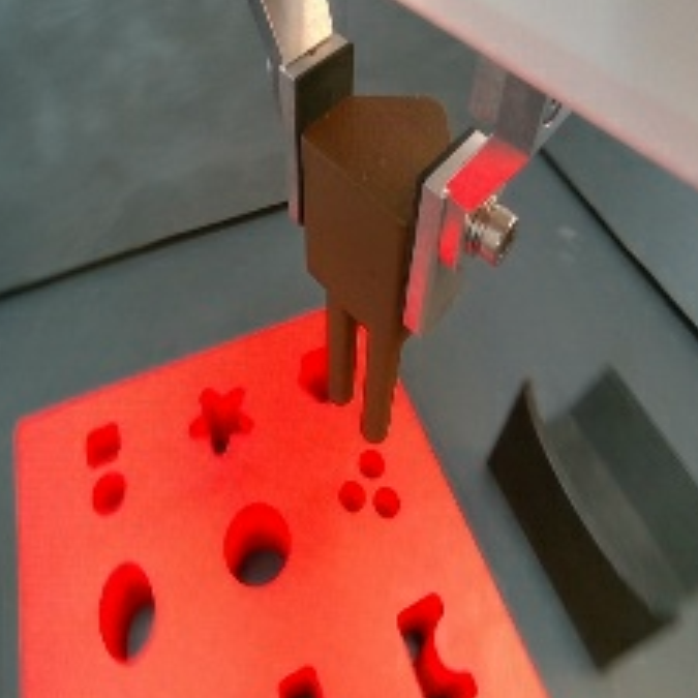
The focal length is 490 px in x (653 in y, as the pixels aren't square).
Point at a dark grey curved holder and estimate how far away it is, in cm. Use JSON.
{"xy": [615, 522], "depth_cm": 33.1}
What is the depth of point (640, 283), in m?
0.46
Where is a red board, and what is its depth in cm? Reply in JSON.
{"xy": [181, 491], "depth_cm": 27.5}
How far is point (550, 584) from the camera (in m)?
0.32
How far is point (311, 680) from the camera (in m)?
0.25
